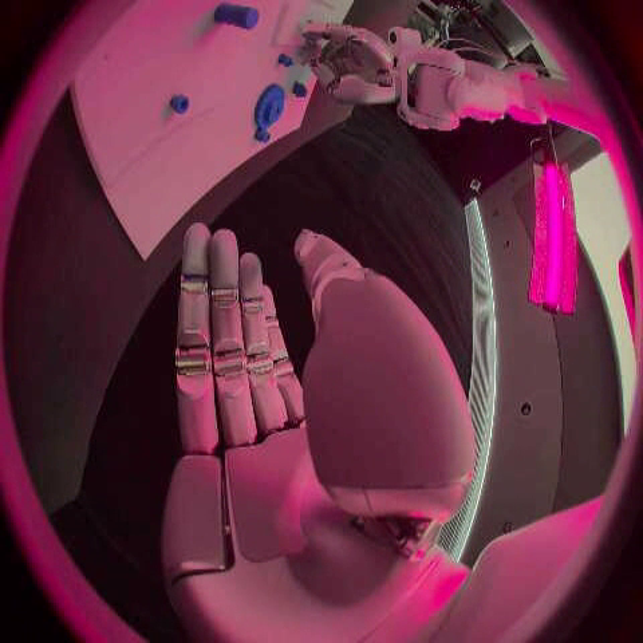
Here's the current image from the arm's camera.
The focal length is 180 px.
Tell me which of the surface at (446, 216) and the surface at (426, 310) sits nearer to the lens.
The surface at (426, 310) is nearer.

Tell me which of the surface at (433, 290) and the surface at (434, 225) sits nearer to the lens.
The surface at (433, 290) is nearer.

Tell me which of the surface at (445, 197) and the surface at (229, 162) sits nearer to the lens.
The surface at (229, 162) is nearer.

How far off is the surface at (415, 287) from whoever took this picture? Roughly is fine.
Its depth is about 930 mm.

